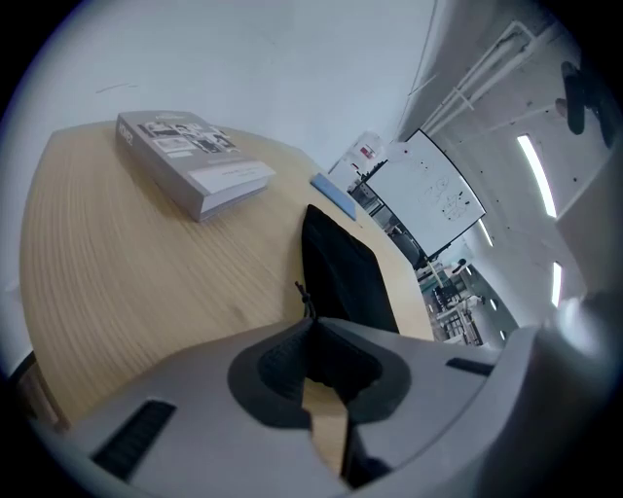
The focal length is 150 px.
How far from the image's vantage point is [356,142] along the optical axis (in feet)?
4.32

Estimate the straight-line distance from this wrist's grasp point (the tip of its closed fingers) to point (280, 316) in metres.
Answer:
0.05

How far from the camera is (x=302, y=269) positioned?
197 millimetres

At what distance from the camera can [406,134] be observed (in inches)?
103.71

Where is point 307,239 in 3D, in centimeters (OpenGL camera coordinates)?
(-0.5, 1.4, -23.1)

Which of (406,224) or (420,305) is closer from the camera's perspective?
(420,305)

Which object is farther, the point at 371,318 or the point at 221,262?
the point at 371,318

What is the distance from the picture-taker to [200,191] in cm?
11.7

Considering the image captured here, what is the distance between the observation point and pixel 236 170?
17.1 centimetres

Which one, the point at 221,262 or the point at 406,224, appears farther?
the point at 406,224

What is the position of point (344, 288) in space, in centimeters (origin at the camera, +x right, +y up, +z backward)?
(5.1, -6.1, -21.6)

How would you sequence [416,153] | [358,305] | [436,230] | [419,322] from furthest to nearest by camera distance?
[436,230], [416,153], [419,322], [358,305]

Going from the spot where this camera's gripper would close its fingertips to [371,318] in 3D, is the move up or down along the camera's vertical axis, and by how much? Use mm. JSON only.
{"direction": "down", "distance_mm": 62}

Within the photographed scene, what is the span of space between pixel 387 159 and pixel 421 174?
37.5cm

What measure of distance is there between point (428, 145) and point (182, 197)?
73.95 inches

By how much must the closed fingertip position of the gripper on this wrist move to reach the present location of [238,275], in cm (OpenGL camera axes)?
(-7.8, 2.7, -2.4)

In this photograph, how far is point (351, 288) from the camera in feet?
0.76

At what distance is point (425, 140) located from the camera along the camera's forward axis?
3.406 ft

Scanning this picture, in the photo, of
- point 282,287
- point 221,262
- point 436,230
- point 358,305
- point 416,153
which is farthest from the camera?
point 436,230

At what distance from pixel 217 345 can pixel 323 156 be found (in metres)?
1.32

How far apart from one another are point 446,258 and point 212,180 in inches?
182.62

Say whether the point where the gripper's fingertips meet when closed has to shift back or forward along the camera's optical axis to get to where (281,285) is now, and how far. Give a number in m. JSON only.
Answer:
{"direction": "forward", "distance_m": 0.051}

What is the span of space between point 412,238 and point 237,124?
1841 mm

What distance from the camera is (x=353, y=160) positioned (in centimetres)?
143.1

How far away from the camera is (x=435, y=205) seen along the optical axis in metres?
1.22

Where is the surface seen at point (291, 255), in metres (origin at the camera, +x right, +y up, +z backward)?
(-0.026, -0.009, -0.200)

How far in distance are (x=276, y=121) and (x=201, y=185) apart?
56.7 centimetres
